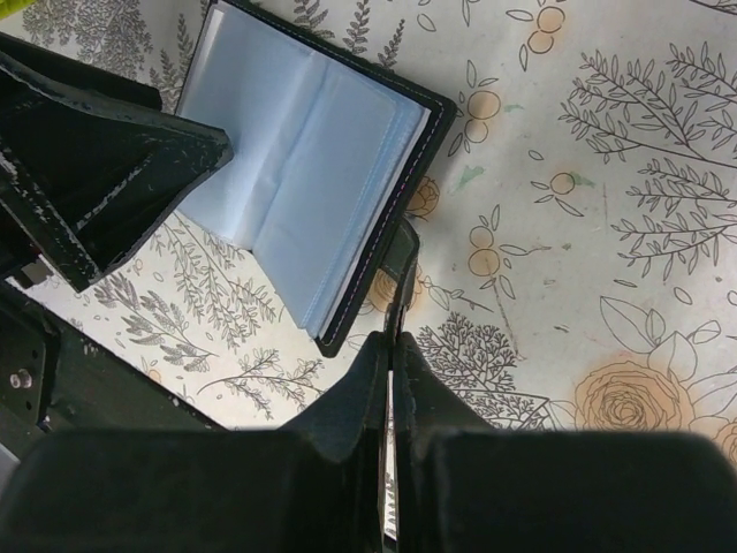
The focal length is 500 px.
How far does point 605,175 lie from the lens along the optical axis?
0.17m

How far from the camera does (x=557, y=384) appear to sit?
0.19 m

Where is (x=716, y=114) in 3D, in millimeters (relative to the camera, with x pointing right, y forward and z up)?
(114, 156, 53)

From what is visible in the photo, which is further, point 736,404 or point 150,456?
point 736,404

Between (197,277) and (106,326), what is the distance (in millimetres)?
86

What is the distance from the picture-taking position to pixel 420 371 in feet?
0.35

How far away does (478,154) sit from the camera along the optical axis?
0.19m

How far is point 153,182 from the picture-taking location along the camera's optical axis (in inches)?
7.81

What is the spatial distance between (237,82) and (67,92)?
0.260 feet

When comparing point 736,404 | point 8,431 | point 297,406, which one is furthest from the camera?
point 8,431

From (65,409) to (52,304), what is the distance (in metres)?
0.07

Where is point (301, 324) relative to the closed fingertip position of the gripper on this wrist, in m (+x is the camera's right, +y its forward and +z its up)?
(-0.034, 0.053, 0.001)

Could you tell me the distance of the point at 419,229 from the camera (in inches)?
8.22

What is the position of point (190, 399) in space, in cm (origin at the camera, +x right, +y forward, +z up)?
(-10.0, 28.5, -6.9)

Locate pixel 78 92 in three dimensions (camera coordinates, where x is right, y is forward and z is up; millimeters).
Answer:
(-92, 162, 58)

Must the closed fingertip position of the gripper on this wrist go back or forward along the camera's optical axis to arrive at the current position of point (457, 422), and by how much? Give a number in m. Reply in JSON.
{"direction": "back", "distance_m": 0.069}

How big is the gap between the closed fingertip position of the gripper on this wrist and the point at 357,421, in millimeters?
68

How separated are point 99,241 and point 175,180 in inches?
1.51

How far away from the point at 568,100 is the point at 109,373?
0.978 feet

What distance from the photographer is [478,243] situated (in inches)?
7.79

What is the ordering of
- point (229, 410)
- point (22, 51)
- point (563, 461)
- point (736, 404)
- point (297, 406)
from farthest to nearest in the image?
point (229, 410) > point (297, 406) > point (22, 51) > point (736, 404) > point (563, 461)

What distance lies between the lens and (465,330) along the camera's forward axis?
8.06 inches

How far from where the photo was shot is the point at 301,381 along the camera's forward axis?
9.76 inches

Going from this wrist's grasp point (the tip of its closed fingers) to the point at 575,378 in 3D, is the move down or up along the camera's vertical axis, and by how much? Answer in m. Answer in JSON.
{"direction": "down", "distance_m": 0.019}

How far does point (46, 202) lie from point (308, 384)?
13.6 centimetres

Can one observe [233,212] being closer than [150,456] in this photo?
No

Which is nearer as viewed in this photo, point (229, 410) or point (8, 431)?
point (229, 410)
